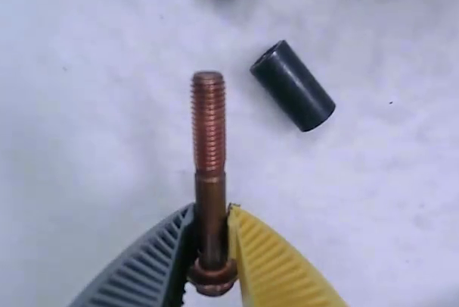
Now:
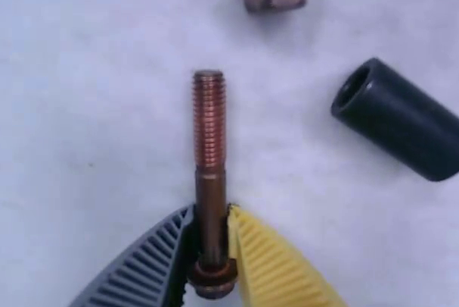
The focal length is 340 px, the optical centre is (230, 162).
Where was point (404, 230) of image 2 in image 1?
[285, 171]
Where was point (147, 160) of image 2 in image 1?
[112, 75]
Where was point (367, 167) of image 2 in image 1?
[268, 119]
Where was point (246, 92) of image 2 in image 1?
[197, 41]
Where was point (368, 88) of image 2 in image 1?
[273, 55]
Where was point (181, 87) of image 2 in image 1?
[150, 25]
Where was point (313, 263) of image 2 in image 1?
hidden
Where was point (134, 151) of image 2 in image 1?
[103, 65]
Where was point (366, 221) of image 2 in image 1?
[260, 159]
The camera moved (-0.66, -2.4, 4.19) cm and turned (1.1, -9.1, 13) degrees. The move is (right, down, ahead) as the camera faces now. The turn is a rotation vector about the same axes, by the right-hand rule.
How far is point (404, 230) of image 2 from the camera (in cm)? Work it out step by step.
Same point in image 1: (285, 171)
Lens distortion: small
With the camera's turn undone = (285, 171) rotated by (-1.1, 9.1, -13) degrees = (343, 159)
Parallax in y = 159 - 230 = -71 px
Pixels from centre = 159 - 162 = -3 px
Depth = (focal length * move down - pixels from centre * move ahead) / parallax = (340 * (-2.4) - (-3) * 4.19) / (-71) = (-816 - (-12.57)) / (-71) = -803.43 / (-71) = 11.3 cm
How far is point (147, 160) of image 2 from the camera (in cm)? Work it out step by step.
Same point in image 1: (112, 75)
Lens distortion: small
With the camera's turn undone = (112, 75) rotated by (-1.1, 9.1, -13) degrees = (155, 107)
Parallax in y = 107 - 160 = -53 px
Pixels from centre = 107 - 162 = -55 px
Depth = (focal length * move down - pixels from centre * move ahead) / parallax = (340 * (-2.4) - (-55) * 4.19) / (-53) = (-816 - (-230.45)) / (-53) = -585.55 / (-53) = 11.0 cm
